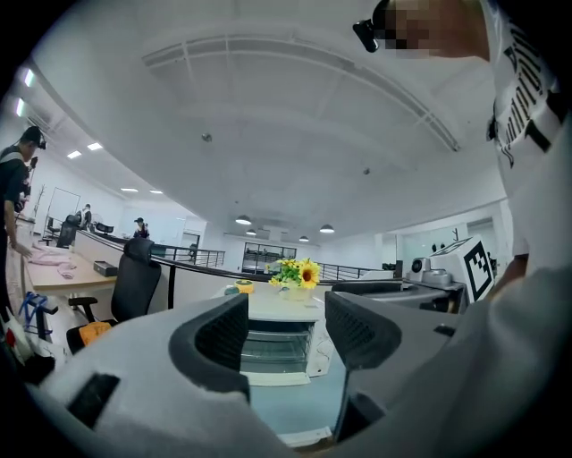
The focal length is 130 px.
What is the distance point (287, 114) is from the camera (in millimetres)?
2052

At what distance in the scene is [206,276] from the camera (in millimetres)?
854

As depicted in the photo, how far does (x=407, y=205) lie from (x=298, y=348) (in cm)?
386.7

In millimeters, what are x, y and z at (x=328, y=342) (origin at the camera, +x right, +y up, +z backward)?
(135, -367, -337)

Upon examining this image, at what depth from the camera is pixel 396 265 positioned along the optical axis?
9.534 ft

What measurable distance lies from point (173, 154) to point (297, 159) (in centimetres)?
276.7

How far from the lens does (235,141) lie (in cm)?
266.0

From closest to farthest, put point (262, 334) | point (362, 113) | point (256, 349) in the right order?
point (262, 334)
point (256, 349)
point (362, 113)

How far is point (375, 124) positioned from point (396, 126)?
41.4cm

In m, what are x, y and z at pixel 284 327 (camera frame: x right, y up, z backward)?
(-0.004, -0.333, -0.379)

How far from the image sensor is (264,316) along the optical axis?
33.3cm

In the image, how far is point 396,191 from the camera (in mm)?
2970

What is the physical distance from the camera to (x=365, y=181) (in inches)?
132.77

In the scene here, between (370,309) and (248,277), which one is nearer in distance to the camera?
(370,309)

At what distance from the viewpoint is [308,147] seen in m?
2.702

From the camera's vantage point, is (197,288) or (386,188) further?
(386,188)

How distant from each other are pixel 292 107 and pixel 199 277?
2.769 meters
